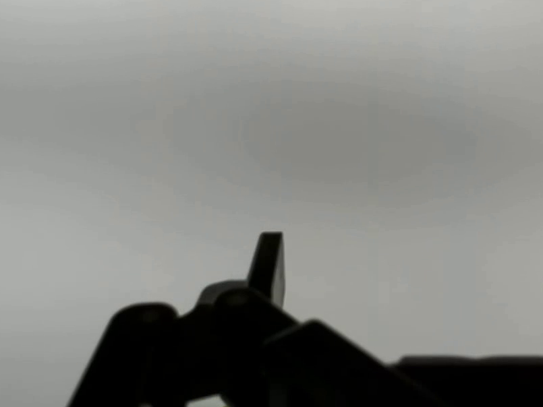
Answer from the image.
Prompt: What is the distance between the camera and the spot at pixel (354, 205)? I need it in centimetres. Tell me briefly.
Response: Roughly 52.7 centimetres from the viewpoint.

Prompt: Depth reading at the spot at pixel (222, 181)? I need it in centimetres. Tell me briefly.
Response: The depth is 54.4 centimetres.

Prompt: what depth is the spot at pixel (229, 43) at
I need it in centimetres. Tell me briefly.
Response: The spot at pixel (229, 43) sits about 49.9 centimetres away.

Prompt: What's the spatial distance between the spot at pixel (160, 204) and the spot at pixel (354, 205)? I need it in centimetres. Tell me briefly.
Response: ~21.3 centimetres

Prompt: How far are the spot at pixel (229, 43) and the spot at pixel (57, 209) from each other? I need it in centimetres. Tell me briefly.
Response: 27.2 centimetres or so.

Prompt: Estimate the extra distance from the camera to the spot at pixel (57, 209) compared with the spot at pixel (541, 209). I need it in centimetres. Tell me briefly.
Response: The spot at pixel (57, 209) is 9.1 centimetres farther back.

